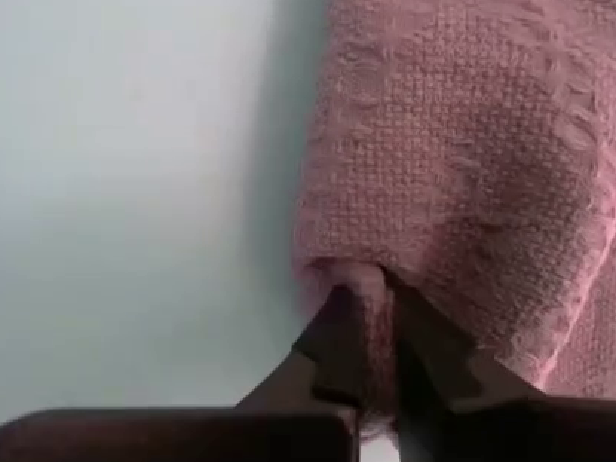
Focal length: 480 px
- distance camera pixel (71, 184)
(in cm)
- 9.2 cm.
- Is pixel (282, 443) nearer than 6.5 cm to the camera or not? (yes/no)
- Yes.
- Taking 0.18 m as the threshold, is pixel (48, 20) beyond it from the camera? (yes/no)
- No.
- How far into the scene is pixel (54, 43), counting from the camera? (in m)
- 0.089 m.
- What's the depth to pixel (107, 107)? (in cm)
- 9.5 cm.
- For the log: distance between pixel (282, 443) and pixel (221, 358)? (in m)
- 0.088 m.
